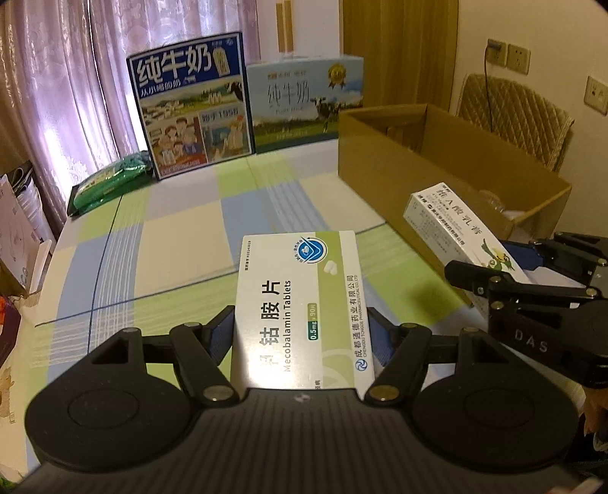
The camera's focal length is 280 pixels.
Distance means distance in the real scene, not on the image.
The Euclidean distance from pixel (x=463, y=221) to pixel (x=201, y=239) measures 13 inches.
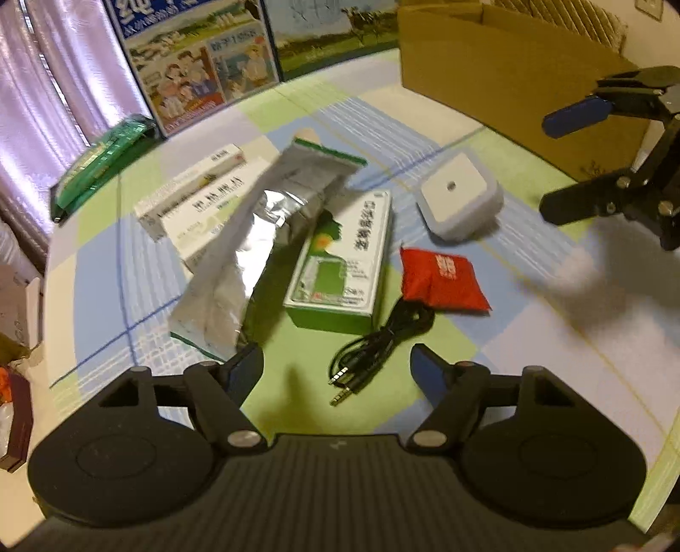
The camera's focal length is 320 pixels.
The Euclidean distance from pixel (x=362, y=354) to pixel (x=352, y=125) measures 11 inches.
